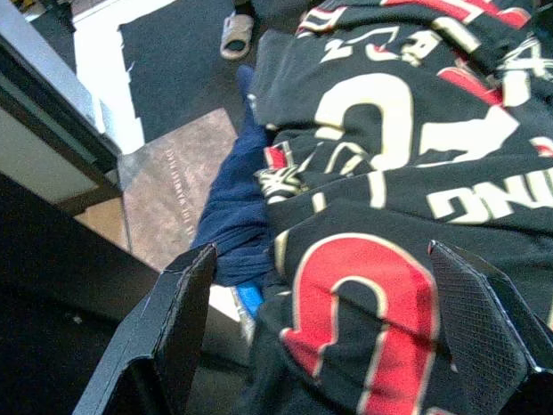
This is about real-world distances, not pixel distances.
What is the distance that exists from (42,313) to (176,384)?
200mm

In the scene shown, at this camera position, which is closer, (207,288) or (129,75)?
(207,288)

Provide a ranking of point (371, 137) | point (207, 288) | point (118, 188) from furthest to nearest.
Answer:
point (118, 188), point (371, 137), point (207, 288)

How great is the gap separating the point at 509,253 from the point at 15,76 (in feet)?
3.265

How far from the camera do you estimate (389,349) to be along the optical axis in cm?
13.0

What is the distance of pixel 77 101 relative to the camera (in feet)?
3.202

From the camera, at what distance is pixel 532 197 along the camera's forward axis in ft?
0.441

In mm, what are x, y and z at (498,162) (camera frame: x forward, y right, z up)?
(146, 89, 18)

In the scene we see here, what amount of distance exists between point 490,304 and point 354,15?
222 millimetres

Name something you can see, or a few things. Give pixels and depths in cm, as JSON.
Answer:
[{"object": "black-and-red printed cloth", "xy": [389, 175], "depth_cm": 15.7}]

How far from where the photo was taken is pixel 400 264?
134mm

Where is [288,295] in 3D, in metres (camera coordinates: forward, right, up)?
(0.161, 0.005, -0.039)

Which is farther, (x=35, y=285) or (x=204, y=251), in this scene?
(x=35, y=285)

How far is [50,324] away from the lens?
23.1cm

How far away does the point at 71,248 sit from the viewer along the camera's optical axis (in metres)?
0.291

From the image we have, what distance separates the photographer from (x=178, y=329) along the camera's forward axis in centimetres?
7.8

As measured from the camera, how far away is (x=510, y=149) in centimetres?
15.8
